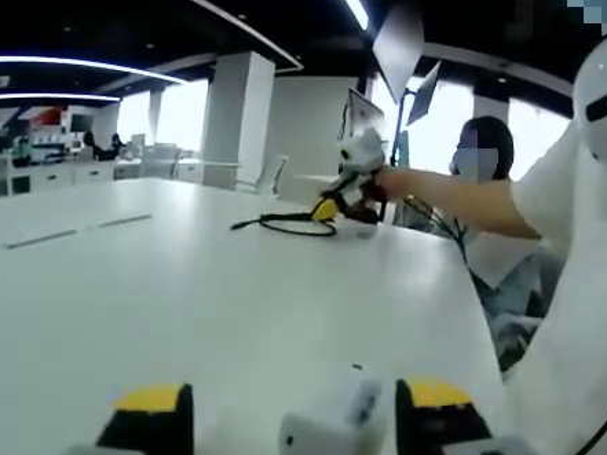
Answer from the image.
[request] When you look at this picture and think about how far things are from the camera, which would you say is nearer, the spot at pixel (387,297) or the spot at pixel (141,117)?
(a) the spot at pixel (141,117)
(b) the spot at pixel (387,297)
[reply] (b) the spot at pixel (387,297)
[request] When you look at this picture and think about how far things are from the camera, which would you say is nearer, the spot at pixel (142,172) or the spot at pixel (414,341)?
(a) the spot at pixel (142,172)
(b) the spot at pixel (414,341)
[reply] (b) the spot at pixel (414,341)
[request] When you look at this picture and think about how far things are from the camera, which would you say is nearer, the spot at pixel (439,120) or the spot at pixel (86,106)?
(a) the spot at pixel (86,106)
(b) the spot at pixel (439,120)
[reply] (b) the spot at pixel (439,120)
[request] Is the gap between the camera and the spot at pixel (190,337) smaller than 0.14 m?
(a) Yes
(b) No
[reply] (b) No
